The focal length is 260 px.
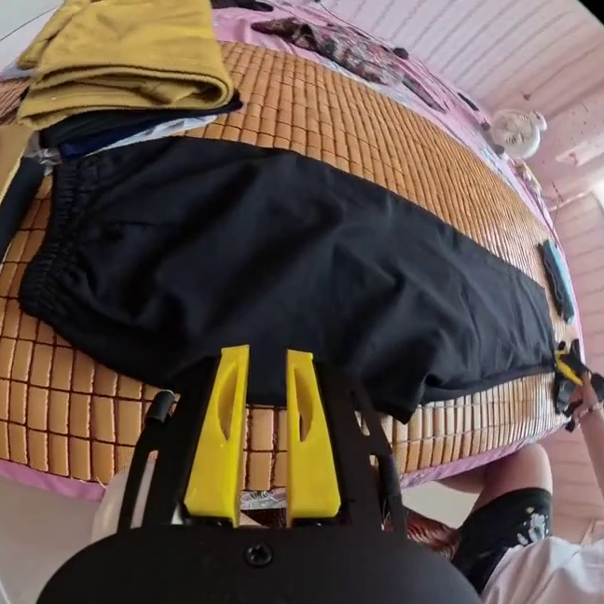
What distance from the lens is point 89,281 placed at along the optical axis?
0.173 m

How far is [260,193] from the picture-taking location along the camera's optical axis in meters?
0.251

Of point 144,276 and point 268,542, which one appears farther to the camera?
point 144,276

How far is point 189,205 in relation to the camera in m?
0.221

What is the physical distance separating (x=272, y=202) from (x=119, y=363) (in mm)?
205

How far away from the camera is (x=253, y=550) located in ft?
0.125

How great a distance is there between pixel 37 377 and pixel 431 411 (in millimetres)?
441

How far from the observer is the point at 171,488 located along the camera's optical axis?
0.167 ft

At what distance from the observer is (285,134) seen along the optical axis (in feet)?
1.170

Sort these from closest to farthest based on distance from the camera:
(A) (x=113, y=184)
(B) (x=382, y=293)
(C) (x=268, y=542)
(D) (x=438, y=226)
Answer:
(C) (x=268, y=542)
(A) (x=113, y=184)
(B) (x=382, y=293)
(D) (x=438, y=226)

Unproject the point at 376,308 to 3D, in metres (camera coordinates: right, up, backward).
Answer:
(0.082, -0.005, -0.286)

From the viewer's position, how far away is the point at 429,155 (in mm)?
534

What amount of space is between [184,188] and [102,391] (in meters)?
0.197

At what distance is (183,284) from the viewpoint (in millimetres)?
202

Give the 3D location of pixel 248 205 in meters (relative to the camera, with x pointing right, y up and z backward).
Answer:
(-0.049, 0.093, -0.242)

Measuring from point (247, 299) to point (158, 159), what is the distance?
172mm

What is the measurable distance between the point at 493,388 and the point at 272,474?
40.1 cm

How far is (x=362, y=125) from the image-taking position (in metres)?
0.457

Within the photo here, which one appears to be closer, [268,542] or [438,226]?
[268,542]

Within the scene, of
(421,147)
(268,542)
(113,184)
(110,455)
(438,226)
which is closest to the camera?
(268,542)

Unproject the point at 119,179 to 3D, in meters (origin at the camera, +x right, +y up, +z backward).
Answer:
(-0.169, 0.128, -0.204)

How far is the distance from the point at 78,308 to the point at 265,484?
0.751 ft

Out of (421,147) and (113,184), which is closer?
(113,184)
